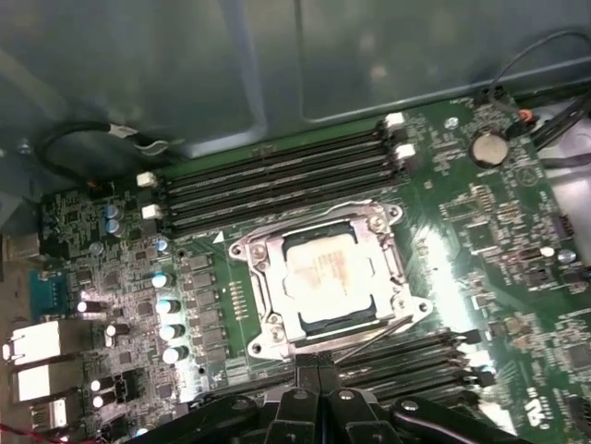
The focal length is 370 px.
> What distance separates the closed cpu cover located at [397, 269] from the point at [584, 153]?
15.5 cm.
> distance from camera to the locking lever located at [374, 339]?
19.8 cm.
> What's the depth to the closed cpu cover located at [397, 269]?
20.3 cm.
